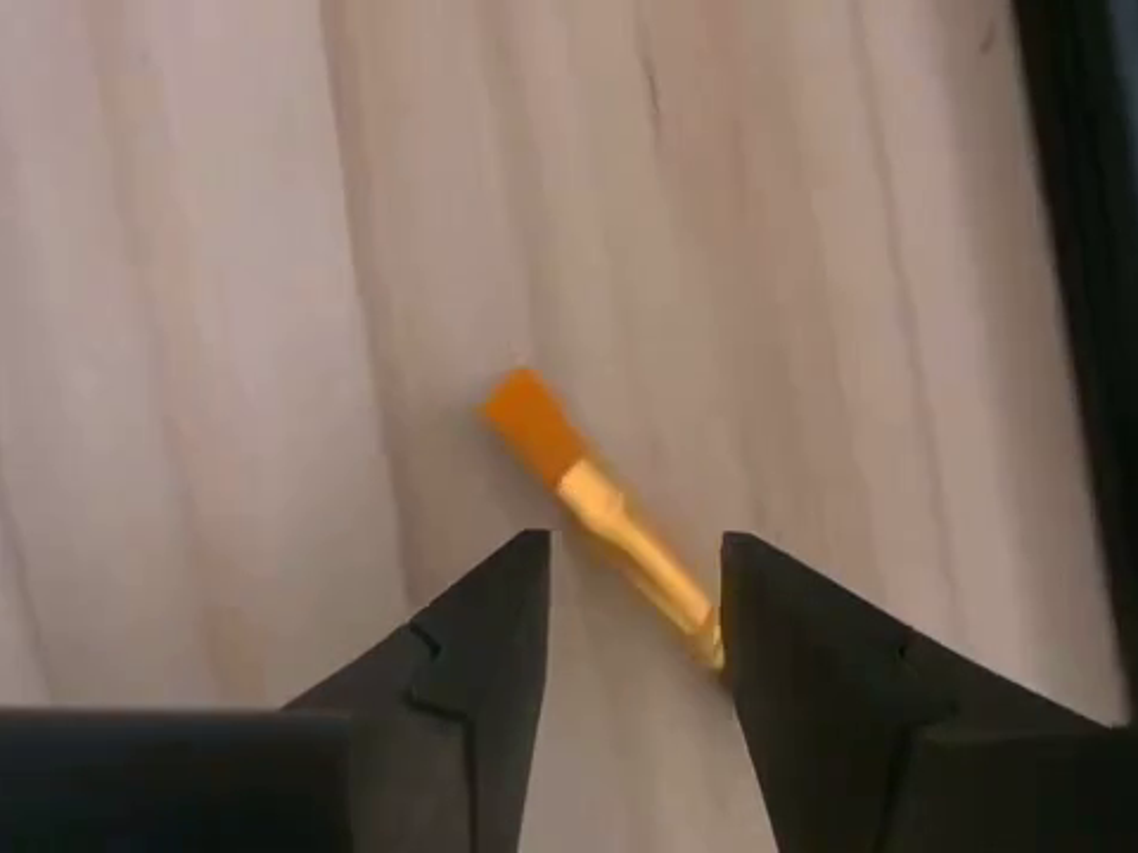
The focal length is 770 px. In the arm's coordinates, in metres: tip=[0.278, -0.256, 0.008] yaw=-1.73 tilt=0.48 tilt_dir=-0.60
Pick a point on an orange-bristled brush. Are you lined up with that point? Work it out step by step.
Orange-bristled brush: at (593, 505)
Where the gripper would land: (617, 551)
Gap right in the image ≈ -0.004 m
Gap up in the image ≈ 0.007 m
Image right, in the arm's axes = (cos(yaw), sin(yaw)) = (cos(-1.73), sin(-1.73)) = (-0.159, -0.987)
Image up, in the arm's axes = (-sin(yaw), cos(yaw)) = (0.987, -0.159)
Move = gap right * image right + gap up * image up = -0.004 * (-0.159, -0.987) + 0.007 * (0.987, -0.159) = (0.008, 0.003) m
New position = tip + move = (0.278, -0.256) + (0.008, 0.003) = (0.286, -0.253) m
Length of the move = sqrt(0.008^2 + 0.003^2) = 0.009 m
Lined up (within 0.02 m)? 0.009 < 0.02, so yes
